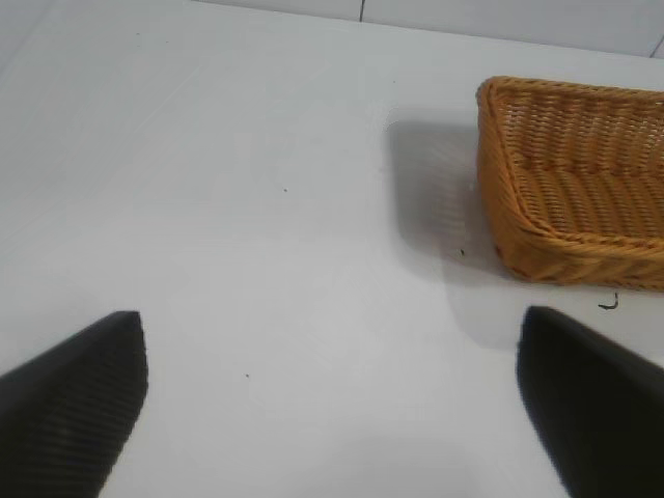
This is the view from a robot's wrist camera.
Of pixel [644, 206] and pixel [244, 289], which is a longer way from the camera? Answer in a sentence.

That's pixel [644, 206].

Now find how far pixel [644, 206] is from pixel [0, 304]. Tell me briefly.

Just about 550mm.

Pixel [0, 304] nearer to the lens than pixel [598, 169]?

yes

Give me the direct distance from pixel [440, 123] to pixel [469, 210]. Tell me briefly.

Looks like 120mm.

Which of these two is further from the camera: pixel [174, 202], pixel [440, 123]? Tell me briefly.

Pixel [440, 123], by depth.

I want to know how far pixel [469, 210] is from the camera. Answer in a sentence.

It's 502mm away.

